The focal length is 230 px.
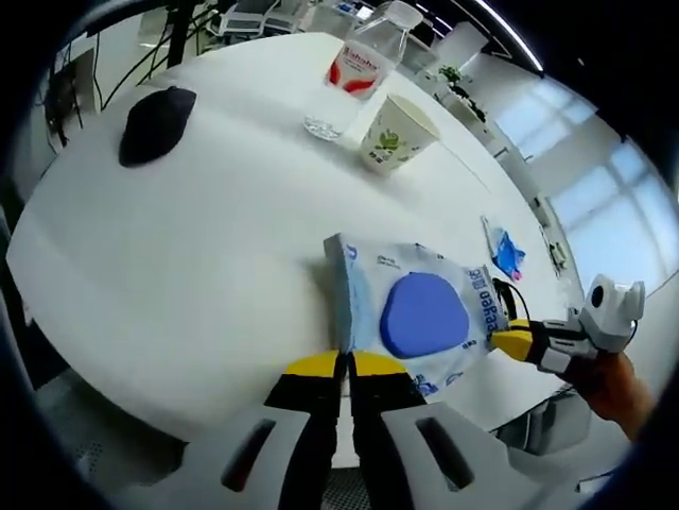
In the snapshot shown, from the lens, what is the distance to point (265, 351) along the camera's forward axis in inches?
4.60

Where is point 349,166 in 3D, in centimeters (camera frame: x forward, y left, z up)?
(22.8, -0.4, 9.3)

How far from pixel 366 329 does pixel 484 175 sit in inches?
26.70

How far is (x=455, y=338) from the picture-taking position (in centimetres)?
17.6

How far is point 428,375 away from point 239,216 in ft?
0.61

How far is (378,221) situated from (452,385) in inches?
7.08

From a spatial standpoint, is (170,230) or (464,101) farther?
(464,101)

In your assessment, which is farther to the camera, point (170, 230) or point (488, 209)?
point (488, 209)

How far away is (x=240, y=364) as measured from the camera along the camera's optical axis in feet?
0.35

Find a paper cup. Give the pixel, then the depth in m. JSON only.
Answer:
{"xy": [395, 133], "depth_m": 0.198}

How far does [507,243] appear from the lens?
364 millimetres

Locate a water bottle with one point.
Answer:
(365, 53)

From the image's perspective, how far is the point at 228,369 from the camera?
10.1 cm

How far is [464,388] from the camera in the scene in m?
0.18

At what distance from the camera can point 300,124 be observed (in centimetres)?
22.1

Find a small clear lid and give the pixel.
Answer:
(321,129)

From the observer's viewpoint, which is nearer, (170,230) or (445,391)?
(170,230)

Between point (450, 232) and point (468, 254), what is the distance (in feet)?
0.15

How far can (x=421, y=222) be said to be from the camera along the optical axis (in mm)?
253

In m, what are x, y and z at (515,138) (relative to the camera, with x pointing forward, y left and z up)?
(2.551, -2.784, 1.882)

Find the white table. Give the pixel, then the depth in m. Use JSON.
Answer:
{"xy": [191, 275], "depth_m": 0.111}
